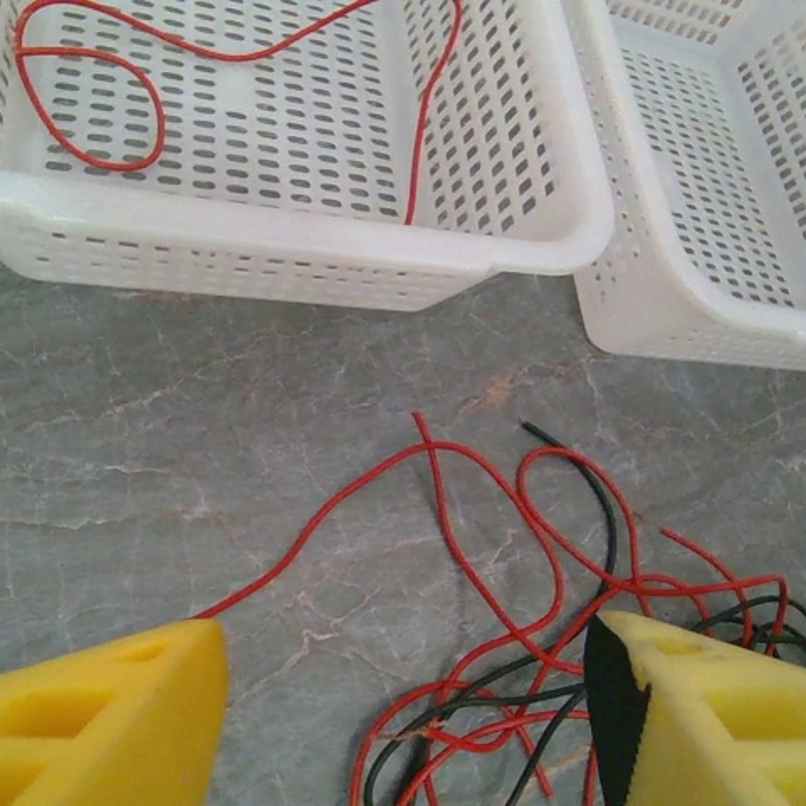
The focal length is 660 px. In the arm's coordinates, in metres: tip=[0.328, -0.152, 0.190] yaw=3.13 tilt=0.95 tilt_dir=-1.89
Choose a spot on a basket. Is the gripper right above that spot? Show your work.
Basket: pixel (323, 101)
Where the gripper would land: (221, 686)
Error right in the picture ≈ 0.021 m
Error up in the picture ≈ 0.297 m
Picture right, in the arm's axes = (cos(yaw), sin(yaw)) = (cos(3.13), sin(3.13)) = (-1.000, 0.012)
Picture up, in the arm's axes = (-sin(yaw), cos(yaw)) = (-0.012, -1.000)
Move = error right * picture right + error up * picture up = 0.021 * (-1.000, 0.012) + 0.297 * (-0.012, -1.000) = (-0.025, -0.297) m
Target = tip + move = (0.328, -0.152) + (-0.025, -0.297) = (0.303, -0.449) m
Distance to move = sqrt((-0.025)^2 + (-0.297)^2) = 0.298 m
Lined up (within 0.02 m)? 0.298 >= 0.02, so no
